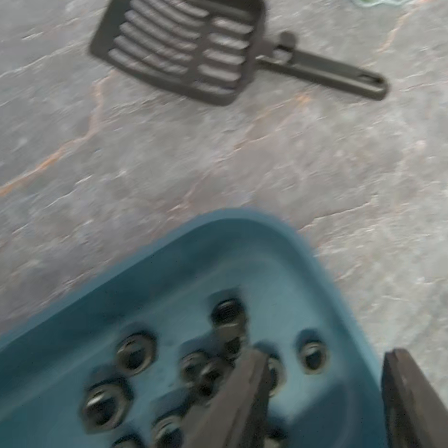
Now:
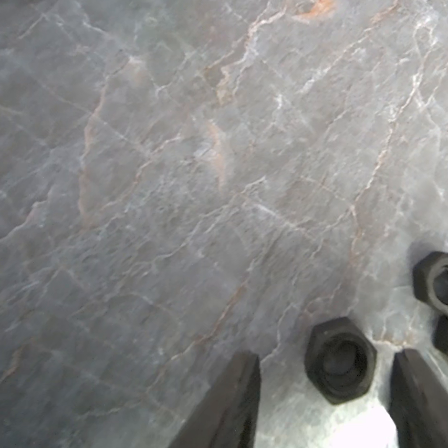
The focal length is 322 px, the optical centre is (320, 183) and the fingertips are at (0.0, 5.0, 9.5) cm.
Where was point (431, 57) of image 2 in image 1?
out of view
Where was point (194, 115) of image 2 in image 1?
[444, 173]
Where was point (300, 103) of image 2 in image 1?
out of view
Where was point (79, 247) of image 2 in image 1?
[390, 219]
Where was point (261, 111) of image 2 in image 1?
out of view
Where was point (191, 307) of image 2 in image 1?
[435, 262]
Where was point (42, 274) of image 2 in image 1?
[374, 227]
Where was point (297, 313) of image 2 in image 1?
out of view
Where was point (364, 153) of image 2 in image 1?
out of view
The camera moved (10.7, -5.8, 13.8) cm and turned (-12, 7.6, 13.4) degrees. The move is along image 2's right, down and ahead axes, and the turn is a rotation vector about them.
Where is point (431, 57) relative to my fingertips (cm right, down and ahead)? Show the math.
Same point in image 1: out of view, so can't triangulate
Depth ≈ 15.1 cm
Right of the camera ≈ 5.2 cm
Down from the camera ≈ -5.6 cm
From the fingertips = (right, down, depth) - fingertips = (5.2, -5.6, 15.1) - (0.0, 5.0, 9.5) = (5.2, -10.6, 5.6) cm
Is that point where the fingertips would close? no
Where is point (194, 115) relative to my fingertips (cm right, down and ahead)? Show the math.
Same point in image 1: (444, 173)
Lens distortion: small
Without the rotation = (444, 173) rotated by (12, -7.6, -13.4) degrees = (387, 82)
Parallax in x = 387 - 194 = 193 px
Pixels from centre = 387 - 320 = 67 px
Depth = (focal length × move right - pixels from centre × move ahead) / parallax = (322 × 10.7 - 67 × 13.8) / 193 = (3445.4 - 924.6) / 193 = 2520.8 / 193 = 13.1 cm
Right of the camera ≈ -5.1 cm
Down from the camera ≈ -2.6 cm
From the fingertips = (right, down, depth) - fingertips = (-5.1, -2.6, 13.1) - (0.0, 5.0, 9.5) = (-5.1, -7.6, 3.6) cm
Is that point where the fingertips would close? no
